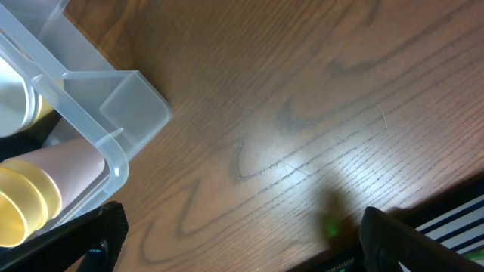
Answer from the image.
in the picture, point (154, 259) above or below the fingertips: Below.
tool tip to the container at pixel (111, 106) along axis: 0.22 m.
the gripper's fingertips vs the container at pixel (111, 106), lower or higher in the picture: Lower.
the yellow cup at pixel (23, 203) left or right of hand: Left.
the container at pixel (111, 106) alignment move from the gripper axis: Left: 0.16 m, down: 0.02 m.
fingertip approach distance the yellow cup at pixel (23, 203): 0.09 m.
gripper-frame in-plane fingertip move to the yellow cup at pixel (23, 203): Left: 0.19 m, down: 0.07 m.
